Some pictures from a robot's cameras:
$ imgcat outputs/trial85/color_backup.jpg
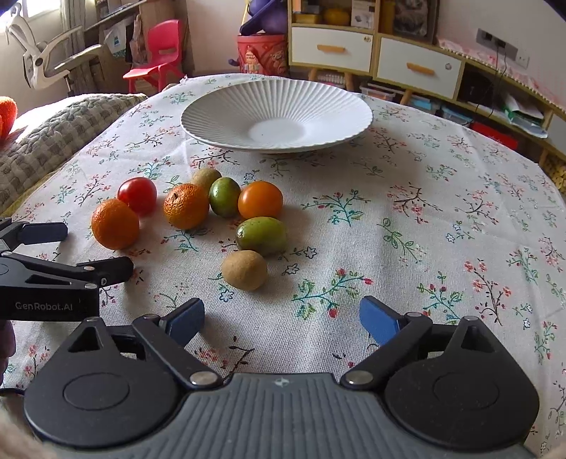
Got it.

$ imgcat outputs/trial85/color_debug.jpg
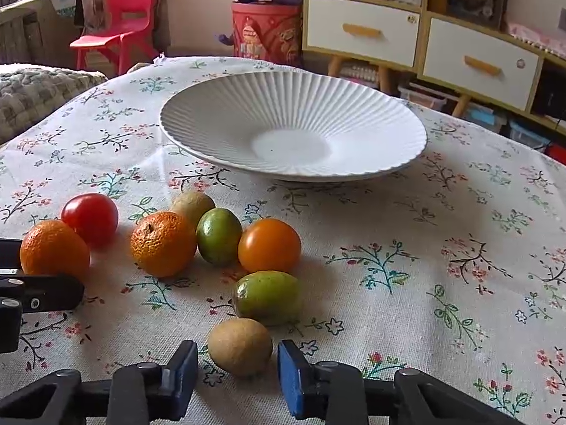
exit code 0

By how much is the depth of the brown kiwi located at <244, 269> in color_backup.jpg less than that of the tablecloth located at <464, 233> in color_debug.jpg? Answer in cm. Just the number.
7.6

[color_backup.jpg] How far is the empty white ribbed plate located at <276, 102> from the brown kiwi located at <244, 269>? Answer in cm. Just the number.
26.1

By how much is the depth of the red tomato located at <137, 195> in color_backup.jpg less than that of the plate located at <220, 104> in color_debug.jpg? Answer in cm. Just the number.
12.2

